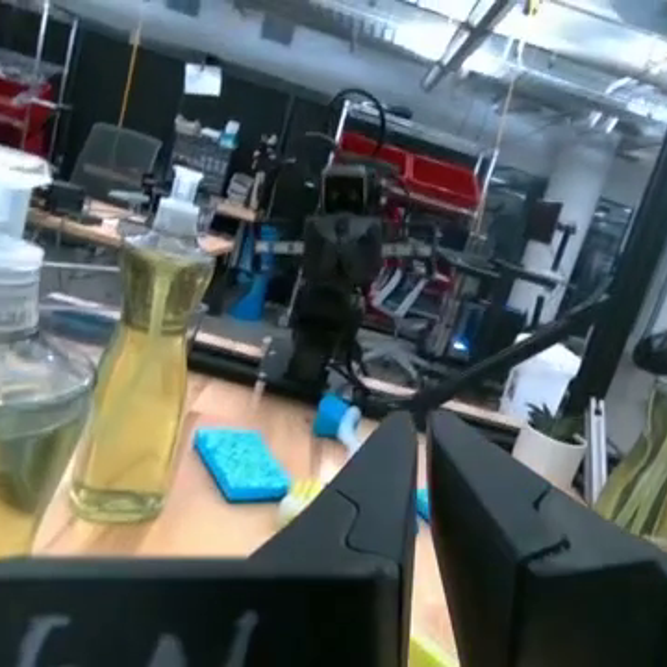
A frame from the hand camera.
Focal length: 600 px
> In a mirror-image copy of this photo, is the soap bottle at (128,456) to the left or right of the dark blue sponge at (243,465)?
Right
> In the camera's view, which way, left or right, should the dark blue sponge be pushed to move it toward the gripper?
Right
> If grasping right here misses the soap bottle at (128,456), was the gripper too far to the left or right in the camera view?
Right
